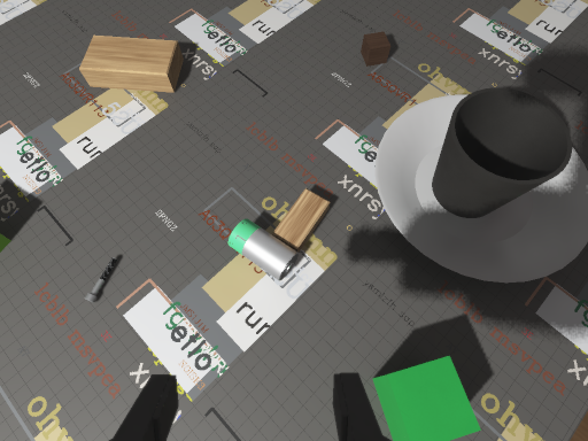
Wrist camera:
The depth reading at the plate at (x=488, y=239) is 0.318 m.
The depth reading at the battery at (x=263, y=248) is 0.291 m.
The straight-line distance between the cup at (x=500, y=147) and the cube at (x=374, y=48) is 0.156 m.
